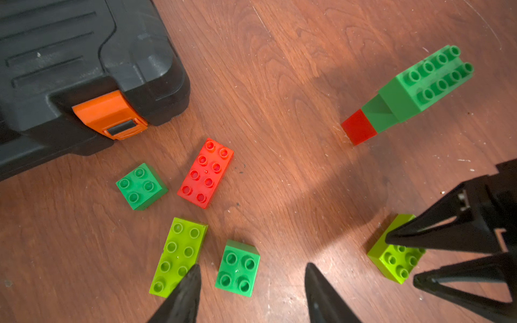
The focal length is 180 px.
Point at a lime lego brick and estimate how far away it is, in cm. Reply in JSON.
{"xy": [180, 253], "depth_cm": 17.0}
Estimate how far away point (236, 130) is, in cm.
22.1
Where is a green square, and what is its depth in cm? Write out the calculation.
Location: (142, 187)
Endpoints: (131, 172), (152, 202)
Size in pixels = √((152 − 131)² + (202 − 172)²) = 37 px
Real size ≈ 3.5 cm
Depth = focal length × real size ÷ size in pixels = 180 × 3.5 ÷ 37 = 17.0 cm
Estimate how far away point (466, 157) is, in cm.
24.3
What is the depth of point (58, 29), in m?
0.138
